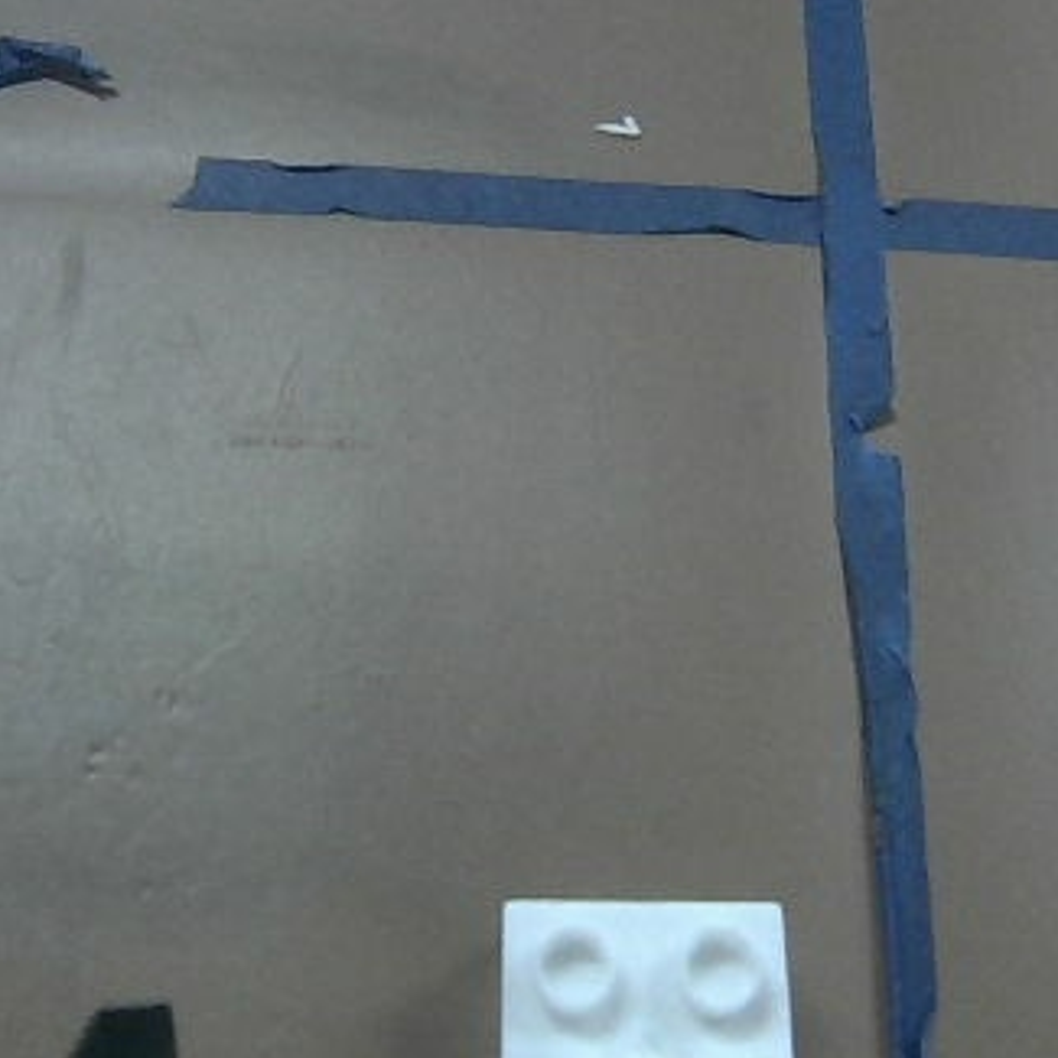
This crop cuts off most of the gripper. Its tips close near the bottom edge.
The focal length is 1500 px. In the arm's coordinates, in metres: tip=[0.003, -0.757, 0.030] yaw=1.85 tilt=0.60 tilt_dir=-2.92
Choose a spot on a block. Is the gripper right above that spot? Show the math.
Block: at (652, 1049)
Where the gripper would land: (629, 1051)
Error right in the image ≈ 0.003 m
Error up in the image ≈ -0.001 m
Image right, in the arm's axes = (cos(yaw), sin(yaw)) = (cos(1.85), sin(1.85)) = (-0.276, 0.961)
Image up, in the arm's axes = (-sin(yaw), cos(yaw)) = (-0.961, -0.276)
Move = error right * image right + error up * image up = 0.003 * (-0.276, 0.961) + (-0.001) * (-0.961, -0.276) = (0.000, 0.003) m
Target = tip + move = (0.003, -0.757) + (0.000, 0.003) = (0.003, -0.754) m
Distance to move = sqrt(0.000^2 + 0.003^2) = 0.003 m
Lined up (within 0.02 m)? 0.003 < 0.02, so yes
